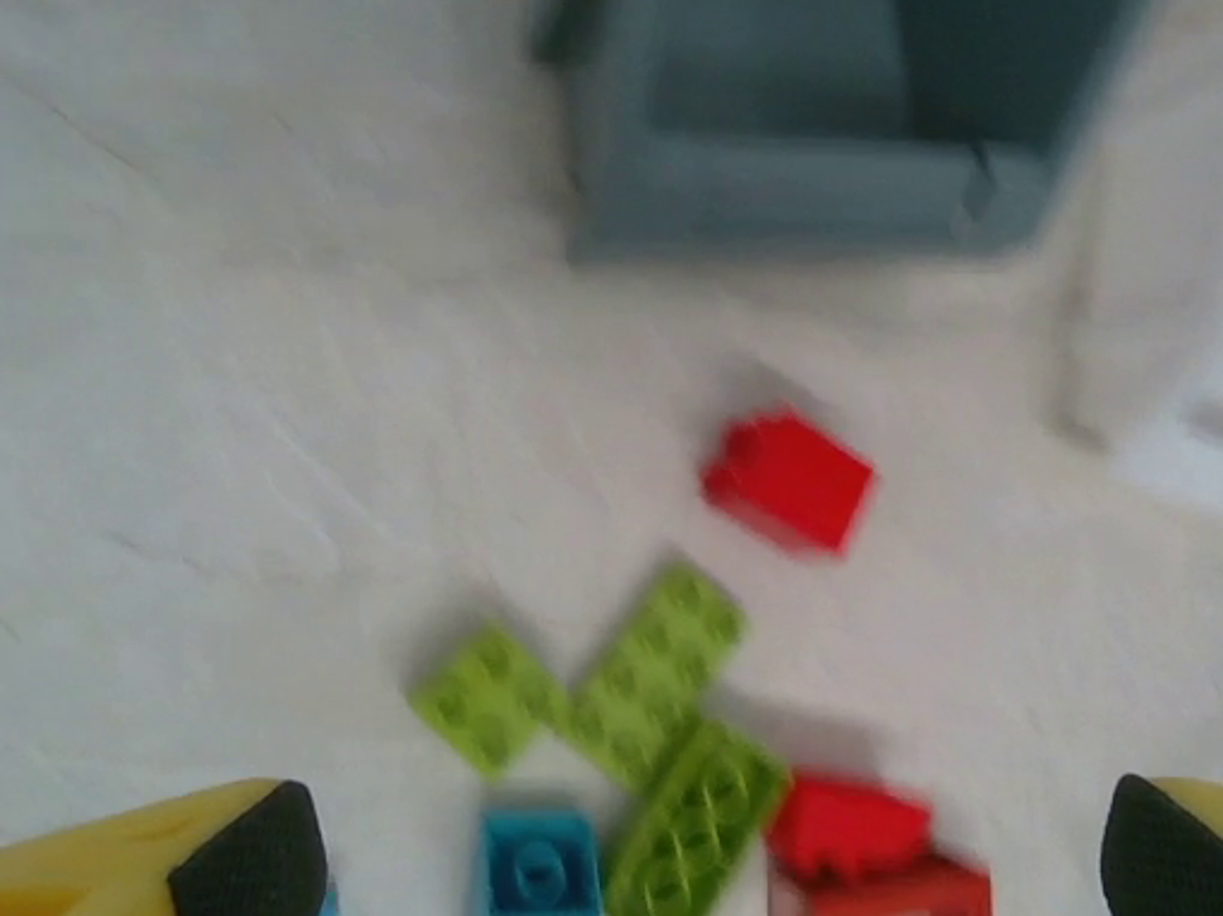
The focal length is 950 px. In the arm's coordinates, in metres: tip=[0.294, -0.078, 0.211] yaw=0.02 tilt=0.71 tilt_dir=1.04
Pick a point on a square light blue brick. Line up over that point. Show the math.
Square light blue brick: pixel (535, 878)
Spot straight below the gripper: (439, 687)
Error right in the picture ≈ 0.028 m
Error up in the picture ≈ -0.053 m
Picture right, in the arm's axes = (cos(yaw), sin(yaw)) = (cos(0.02), sin(0.02)) = (1.000, 0.020)
Picture up, in the arm's axes = (-sin(yaw), cos(yaw)) = (-0.020, 1.000)
Move = error right · picture right + error up · picture up = 0.028 · (1.000, 0.020) + (-0.053) · (-0.020, 1.000) = (0.029, -0.052) m
New position = tip + move = (0.294, -0.078) + (0.029, -0.052) = (0.323, -0.130) m
Distance to move = √(0.029² + (-0.052)²) = 0.060 m
Lined up already (within 0.02 m)? 0.060 ≥ 0.02, so no
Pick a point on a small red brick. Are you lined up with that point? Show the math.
Small red brick: pixel (787, 478)
Spot straight below the gripper: (439, 687)
Error right in the picture ≈ 0.096 m
Error up in the picture ≈ 0.059 m
Picture right, in the arm's axes = (cos(yaw), sin(yaw)) = (cos(0.02), sin(0.02)) = (1.000, 0.020)
Picture up, in the arm's axes = (-sin(yaw), cos(yaw)) = (-0.020, 1.000)
Move = error right · picture right + error up · picture up = 0.096 · (1.000, 0.020) + 0.059 · (-0.020, 1.000) = (0.095, 0.061) m
New position = tip + move = (0.294, -0.078) + (0.095, 0.061) = (0.389, -0.017) m
Distance to move = √(0.095² + 0.061²) = 0.113 m
Lined up (within 0.02 m)? 0.113 ≥ 0.02, so no
